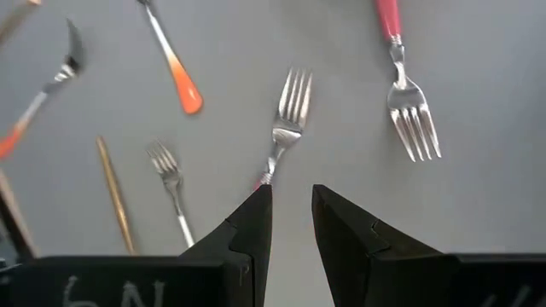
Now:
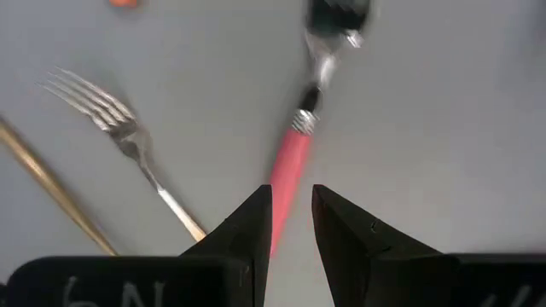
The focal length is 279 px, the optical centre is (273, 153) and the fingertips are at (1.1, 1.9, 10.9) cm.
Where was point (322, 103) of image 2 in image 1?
[278, 170]
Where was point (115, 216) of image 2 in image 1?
[145, 229]
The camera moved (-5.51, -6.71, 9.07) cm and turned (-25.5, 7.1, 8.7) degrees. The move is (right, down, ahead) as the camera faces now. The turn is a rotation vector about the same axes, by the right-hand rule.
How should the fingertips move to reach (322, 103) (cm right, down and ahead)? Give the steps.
In image 1: (278, 170)
Lens distortion: small
Corrected for the turn = (278, 170) rotated by (25.5, -7.1, -8.7) degrees = (235, 42)
Parallax in x = 235 − 322 = -87 px
Pixels from centre = 235 − 273 = -38 px
Depth = (focal length × move right − pixels from centre × move ahead) / parallax = (279 × (-5.51) − (-38) × 9.07) / (-87) = (-1537.29 − (-344.66)) / (-87) = -1192.63 / (-87) = 13.7 cm
Right of the camera = (x − centre x) × depth / focal length = (322 − 273) × 13.7 / 279 = 2.4 cm
Down from the camera = (y − centre y) × depth / focal length = (103 − 153) × 13.7 / 279 = -2.5 cm
Offset = (right, down, depth) − fingertips = (2.4, -2.5, 13.7) − (1.1, 1.9, 10.9) = (1.3, -4.4, 2.8) cm
Would closing now pinch that exact spot? no
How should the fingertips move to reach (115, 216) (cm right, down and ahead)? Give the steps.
In image 1: (145, 229)
Lens distortion: small
Corrected for the turn = (145, 229) rotated by (25.5, -7.1, -8.7) degrees = (110, 125)
Parallax in y = 125 − 216 = -91 px
Pixels from centre = 125 − 153 = -28 px
Depth = (focal length × move down − pixels from centre × move ahead) / parallax = (279 × (-6.71) − (-28) × 9.07) / (-91) = (-1872.09 − (-253.96)) / (-91) = -1618.13 / (-91) = 17.8 cm
Right of the camera = (x − centre x) × depth / focal length = (115 − 273) × 17.8 / 279 = -10.1 cm
Down from the camera = (y − centre y) × depth / focal length = (216 − 153) × 17.8 / 279 = 4.0 cm
Offset = (right, down, depth) − fingertips = (-10.1, 4.0, 17.8) − (1.1, 1.9, 10.9) = (-11.2, 2.1, 6.9) cm
Would closing now pinch that exact spot? no
